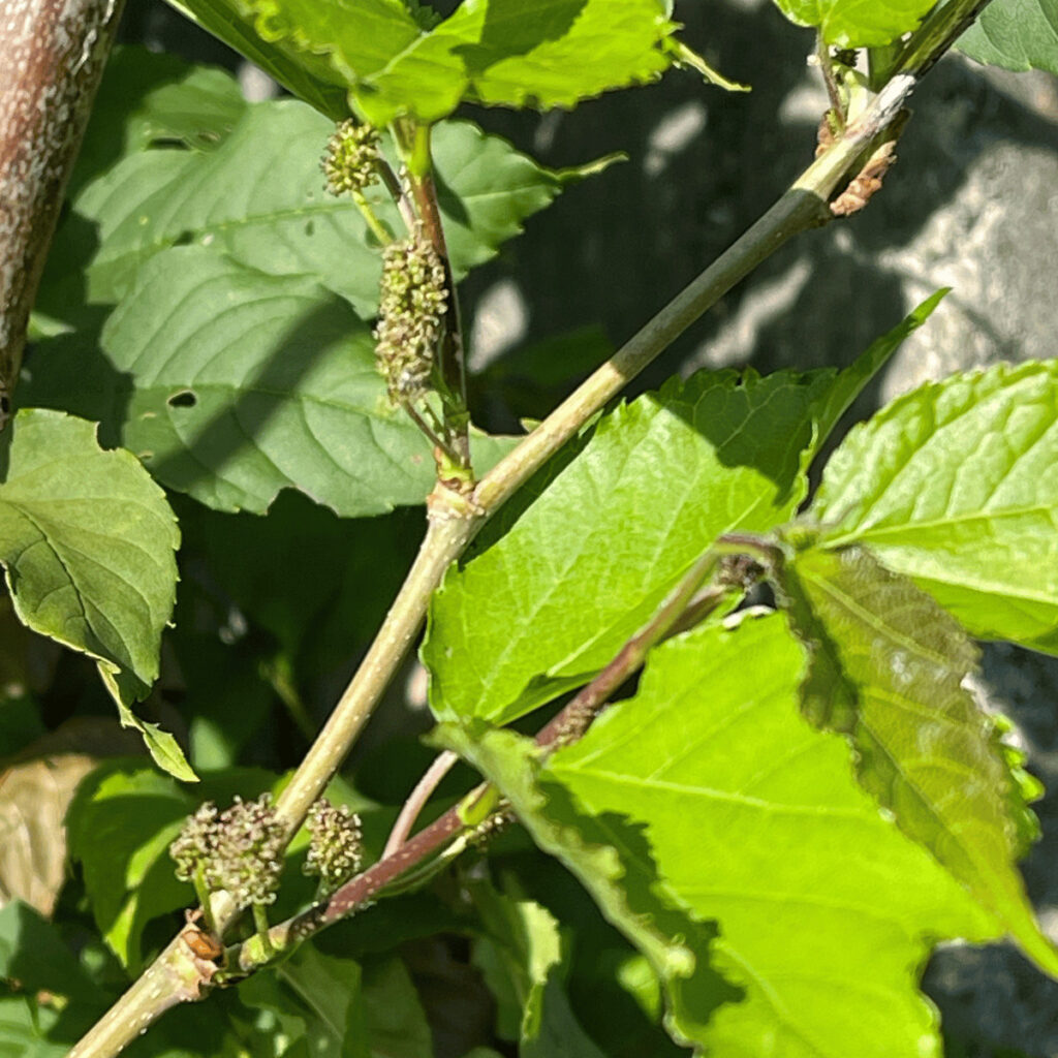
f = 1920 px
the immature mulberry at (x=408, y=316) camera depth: 19 centimeters
